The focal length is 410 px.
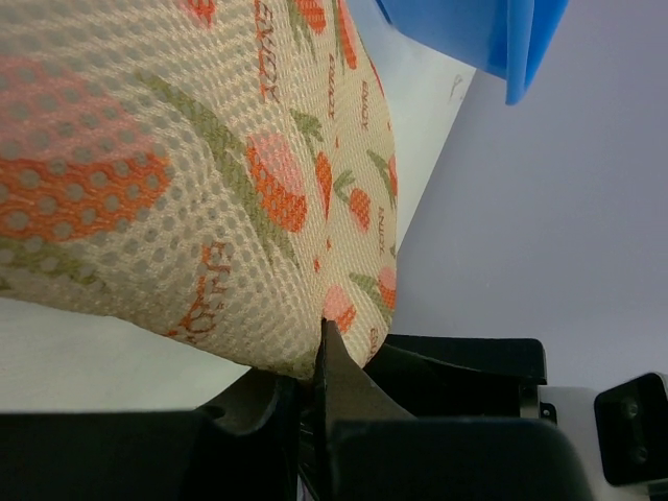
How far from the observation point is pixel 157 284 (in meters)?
0.067

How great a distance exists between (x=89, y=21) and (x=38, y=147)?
0.022 meters

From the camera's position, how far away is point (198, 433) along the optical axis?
0.032 m

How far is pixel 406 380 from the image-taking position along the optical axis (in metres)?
0.230

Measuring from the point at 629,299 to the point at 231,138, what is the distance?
766 millimetres

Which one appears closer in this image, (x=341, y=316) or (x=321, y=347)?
(x=321, y=347)

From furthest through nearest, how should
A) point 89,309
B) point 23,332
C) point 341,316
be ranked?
point 23,332 → point 341,316 → point 89,309

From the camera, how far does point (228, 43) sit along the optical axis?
3.29 inches

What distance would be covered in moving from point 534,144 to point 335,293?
686 mm

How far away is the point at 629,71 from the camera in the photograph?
0.655 meters

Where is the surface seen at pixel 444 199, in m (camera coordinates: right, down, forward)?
(0.193, -0.101, 0.759)

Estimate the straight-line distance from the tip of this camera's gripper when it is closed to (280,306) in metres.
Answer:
0.060

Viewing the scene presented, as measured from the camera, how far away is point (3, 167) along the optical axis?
0.051m

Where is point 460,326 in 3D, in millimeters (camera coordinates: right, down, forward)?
(223, 134, 753)

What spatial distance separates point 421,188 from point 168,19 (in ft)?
2.116

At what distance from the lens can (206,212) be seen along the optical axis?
0.074 metres

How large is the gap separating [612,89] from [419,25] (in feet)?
1.752

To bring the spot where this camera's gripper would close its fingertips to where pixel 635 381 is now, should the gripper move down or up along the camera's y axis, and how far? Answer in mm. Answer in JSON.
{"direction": "down", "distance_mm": 35}

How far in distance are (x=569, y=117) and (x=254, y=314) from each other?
30.17 inches

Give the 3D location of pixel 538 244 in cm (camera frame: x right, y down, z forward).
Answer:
(34.4, -1.6, 70.5)

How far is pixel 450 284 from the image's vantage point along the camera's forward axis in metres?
0.759

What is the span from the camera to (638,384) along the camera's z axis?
0.185 metres

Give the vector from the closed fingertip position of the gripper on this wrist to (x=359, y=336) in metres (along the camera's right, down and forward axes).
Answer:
(0.016, 0.008, 0.012)

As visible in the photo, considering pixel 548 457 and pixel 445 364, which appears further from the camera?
pixel 445 364

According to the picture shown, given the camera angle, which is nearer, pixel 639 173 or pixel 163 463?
pixel 163 463

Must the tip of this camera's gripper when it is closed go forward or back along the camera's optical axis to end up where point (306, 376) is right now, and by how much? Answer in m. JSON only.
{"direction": "back", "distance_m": 0.054}

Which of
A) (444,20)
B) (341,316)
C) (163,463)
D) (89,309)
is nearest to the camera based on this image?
(163,463)
